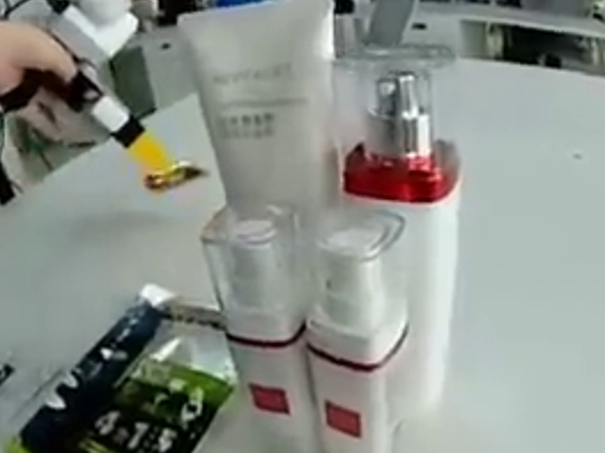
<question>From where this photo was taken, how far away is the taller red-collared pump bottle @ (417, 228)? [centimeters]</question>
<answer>The camera is 16.4 cm from the taller red-collared pump bottle @ (417, 228).</answer>
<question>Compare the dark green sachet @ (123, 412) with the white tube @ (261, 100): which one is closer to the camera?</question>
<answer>Closer: the white tube</answer>
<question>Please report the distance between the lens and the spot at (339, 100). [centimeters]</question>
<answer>17.1 cm or so.</answer>
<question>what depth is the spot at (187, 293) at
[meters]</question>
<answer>Estimated at 0.343 m.</answer>
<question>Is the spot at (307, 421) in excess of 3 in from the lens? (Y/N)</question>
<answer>Y</answer>
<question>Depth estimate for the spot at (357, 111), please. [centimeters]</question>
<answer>Its depth is about 16.8 cm.</answer>
